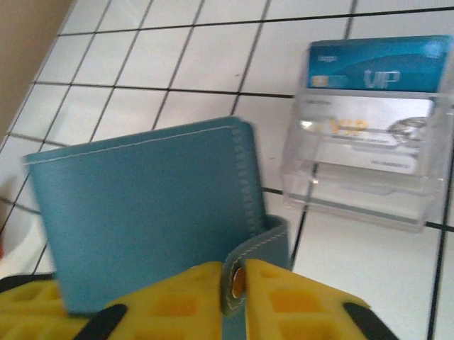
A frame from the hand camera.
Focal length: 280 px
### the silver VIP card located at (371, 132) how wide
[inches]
2.1 inches or so.

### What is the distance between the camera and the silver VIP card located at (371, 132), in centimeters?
Approximately 20.1 centimeters.

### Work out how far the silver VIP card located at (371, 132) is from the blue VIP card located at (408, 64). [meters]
That's roughly 0.050 meters.

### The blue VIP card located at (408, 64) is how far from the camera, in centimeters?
Roughly 18.8 centimeters.

